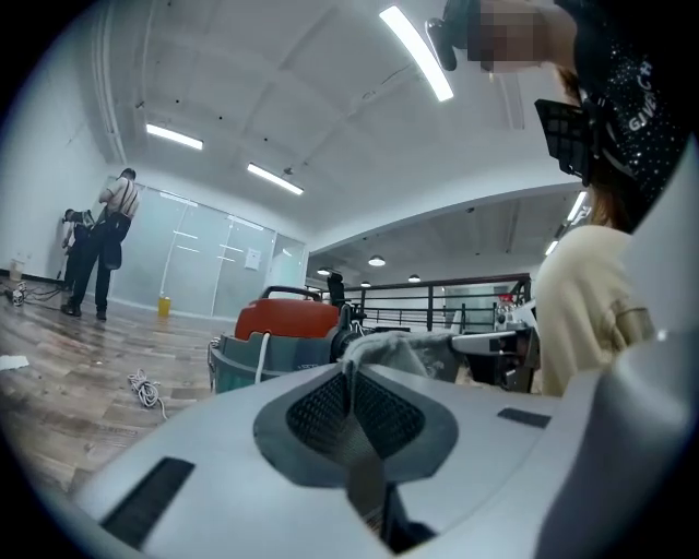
[request] Quick check: how far is the point at (352,238) from the vacuum cleaner seen at (286,323)?
[reply] 3.68m
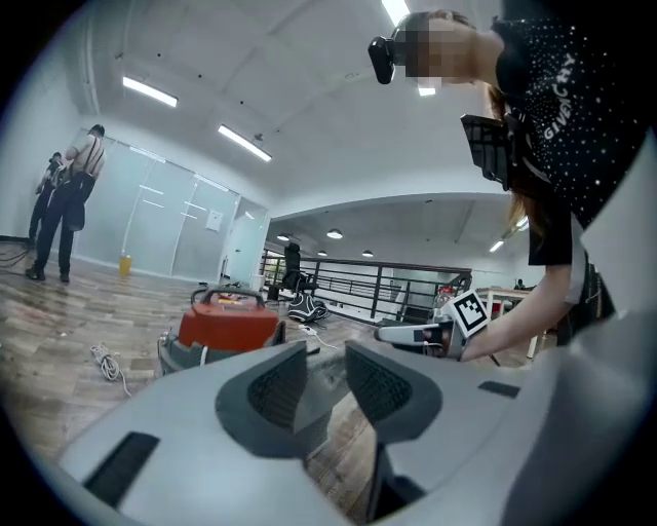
[request] Quick check: how far is the point at (243,147) from the vacuum seen at (228,324)?
[reply] 4.76m
